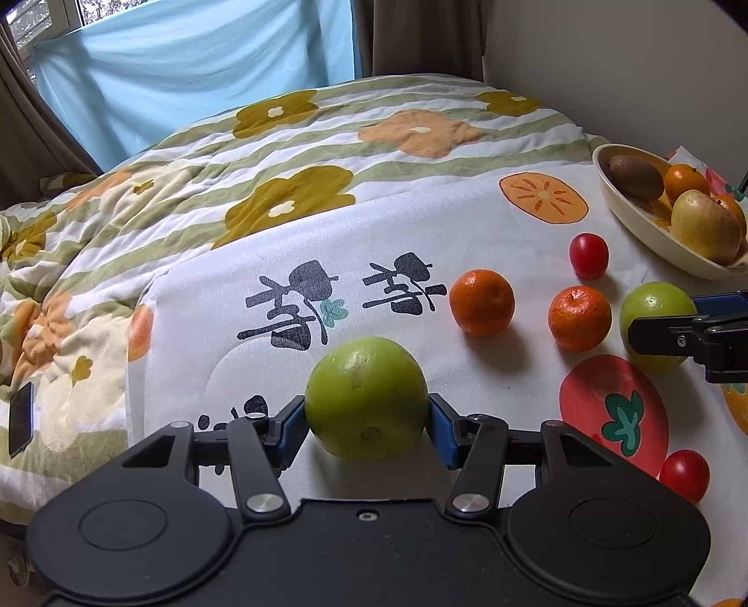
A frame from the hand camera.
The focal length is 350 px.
Query: Along the camera axes (x forward, y left, z up), how far is the tangerine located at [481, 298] from the camera in each direction? Give signed values in mm.
Result: [173, -59, 13]
Query: Report the vector from the camera to the brown kiwi as three numbers in mm, with axes x forward, y left, z up.
Result: [244, -255, 146]
